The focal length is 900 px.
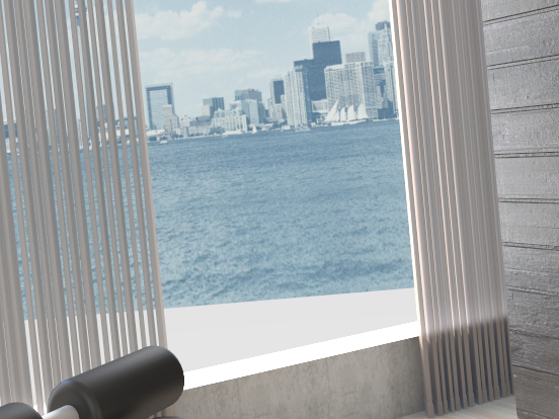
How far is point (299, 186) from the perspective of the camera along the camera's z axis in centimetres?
3189

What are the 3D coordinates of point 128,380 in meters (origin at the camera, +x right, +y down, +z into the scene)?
(-0.18, 0.21, 1.08)

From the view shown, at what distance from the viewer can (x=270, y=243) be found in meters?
32.0

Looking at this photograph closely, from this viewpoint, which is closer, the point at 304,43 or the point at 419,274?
the point at 419,274

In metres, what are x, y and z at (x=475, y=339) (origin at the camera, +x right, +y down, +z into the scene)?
(0.67, 0.45, 3.21)

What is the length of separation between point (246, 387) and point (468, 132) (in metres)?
1.17

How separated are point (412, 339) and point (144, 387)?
85.9 inches

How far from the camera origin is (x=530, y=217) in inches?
100

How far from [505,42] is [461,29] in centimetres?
67

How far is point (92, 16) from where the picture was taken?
247 cm

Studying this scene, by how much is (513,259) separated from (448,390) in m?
0.75

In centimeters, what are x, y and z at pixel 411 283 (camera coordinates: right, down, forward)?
(460, 259, 3223)

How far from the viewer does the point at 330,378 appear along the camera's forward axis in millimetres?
3006

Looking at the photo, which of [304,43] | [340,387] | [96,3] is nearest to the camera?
[96,3]

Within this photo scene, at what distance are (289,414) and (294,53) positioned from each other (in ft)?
95.8

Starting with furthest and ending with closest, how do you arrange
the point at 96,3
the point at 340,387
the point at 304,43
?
the point at 304,43 > the point at 340,387 > the point at 96,3

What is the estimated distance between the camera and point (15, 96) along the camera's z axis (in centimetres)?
236

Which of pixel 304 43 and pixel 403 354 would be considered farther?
pixel 304 43

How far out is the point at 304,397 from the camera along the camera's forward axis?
9.70 feet

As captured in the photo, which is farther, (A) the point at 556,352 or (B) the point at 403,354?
(B) the point at 403,354

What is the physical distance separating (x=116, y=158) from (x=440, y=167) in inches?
46.8

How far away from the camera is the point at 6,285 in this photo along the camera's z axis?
7.85 feet

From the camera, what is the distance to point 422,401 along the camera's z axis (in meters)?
3.21
